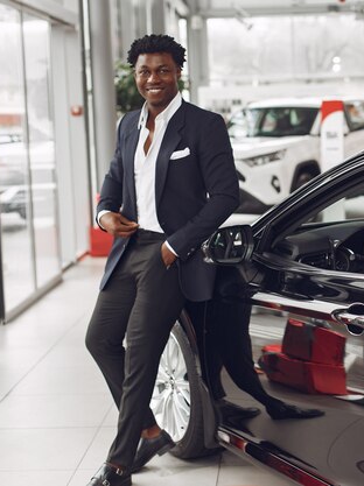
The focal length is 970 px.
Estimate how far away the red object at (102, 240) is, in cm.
1062.5
